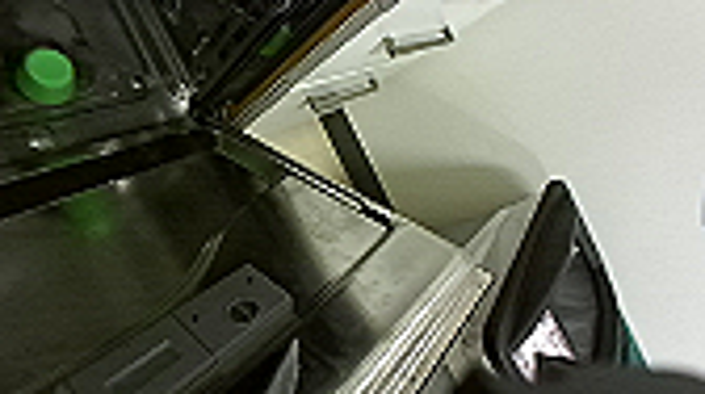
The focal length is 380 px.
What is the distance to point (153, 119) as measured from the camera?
707mm

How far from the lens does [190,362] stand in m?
0.326

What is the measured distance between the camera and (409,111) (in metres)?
1.046

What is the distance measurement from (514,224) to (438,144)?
0.342 metres

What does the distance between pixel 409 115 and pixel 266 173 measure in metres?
0.539

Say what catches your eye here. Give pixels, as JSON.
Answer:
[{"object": "lowered door", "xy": [157, 261]}]

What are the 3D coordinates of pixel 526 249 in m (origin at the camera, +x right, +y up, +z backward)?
(0.299, -0.090, -0.654)

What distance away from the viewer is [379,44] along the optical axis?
2.141ft

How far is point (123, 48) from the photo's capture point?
54.4 centimetres

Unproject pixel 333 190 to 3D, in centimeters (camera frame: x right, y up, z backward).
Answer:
(-2.8, 1.0, -57.6)

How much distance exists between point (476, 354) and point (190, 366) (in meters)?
0.401

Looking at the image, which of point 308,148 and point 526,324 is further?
point 308,148

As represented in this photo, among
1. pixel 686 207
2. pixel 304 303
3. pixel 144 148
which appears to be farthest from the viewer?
pixel 686 207

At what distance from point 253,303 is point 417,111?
2.565ft

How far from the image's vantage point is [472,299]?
484 mm

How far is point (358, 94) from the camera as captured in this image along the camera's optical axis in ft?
2.987

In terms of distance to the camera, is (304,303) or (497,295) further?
(497,295)

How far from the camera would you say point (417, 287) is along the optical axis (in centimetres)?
43.0
